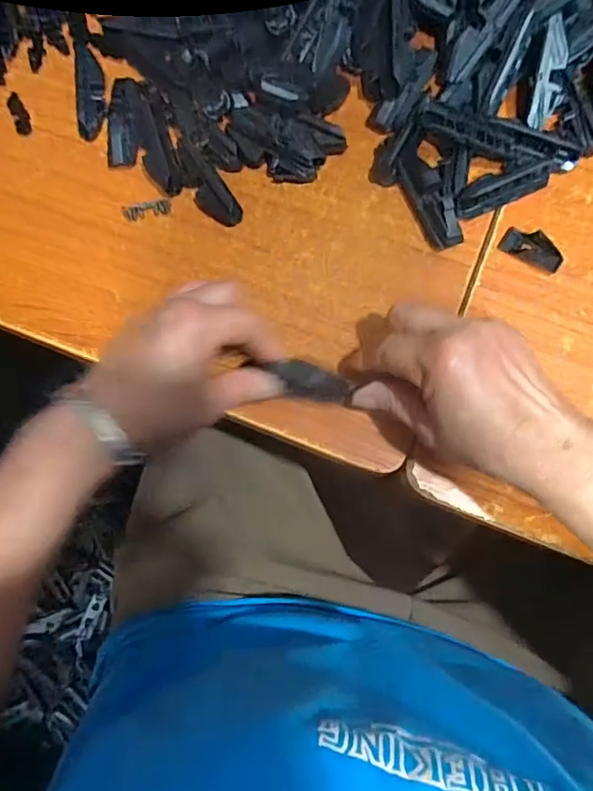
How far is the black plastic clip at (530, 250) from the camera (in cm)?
38.2
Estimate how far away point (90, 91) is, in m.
0.409
